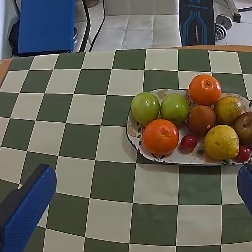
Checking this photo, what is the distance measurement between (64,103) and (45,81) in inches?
3.81

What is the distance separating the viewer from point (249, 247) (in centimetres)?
30.5

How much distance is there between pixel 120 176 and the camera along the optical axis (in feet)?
1.316

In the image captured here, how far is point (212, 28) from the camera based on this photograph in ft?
4.405

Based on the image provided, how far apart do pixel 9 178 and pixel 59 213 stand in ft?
0.459

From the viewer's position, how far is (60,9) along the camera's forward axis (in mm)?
891

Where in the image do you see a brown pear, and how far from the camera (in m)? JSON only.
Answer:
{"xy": [250, 127], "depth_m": 0.341}

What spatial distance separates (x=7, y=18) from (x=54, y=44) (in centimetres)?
36.5

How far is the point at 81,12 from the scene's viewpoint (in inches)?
41.20

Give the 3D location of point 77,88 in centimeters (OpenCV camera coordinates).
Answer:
(-11.3, -8.5, 50.4)

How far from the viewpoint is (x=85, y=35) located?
3.465 ft

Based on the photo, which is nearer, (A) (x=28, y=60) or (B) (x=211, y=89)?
(B) (x=211, y=89)

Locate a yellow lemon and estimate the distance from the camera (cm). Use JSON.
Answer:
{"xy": [220, 141], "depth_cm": 33.8}

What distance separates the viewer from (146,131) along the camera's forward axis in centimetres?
37.9

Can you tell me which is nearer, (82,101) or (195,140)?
(195,140)

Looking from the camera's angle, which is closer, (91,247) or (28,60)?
(91,247)

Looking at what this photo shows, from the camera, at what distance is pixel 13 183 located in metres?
0.417

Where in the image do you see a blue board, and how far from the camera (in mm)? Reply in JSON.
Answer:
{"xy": [46, 10], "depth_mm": 894}

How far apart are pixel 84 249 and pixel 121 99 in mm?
313

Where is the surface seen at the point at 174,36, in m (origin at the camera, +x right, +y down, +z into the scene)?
(0.221, -0.412, 0.949)
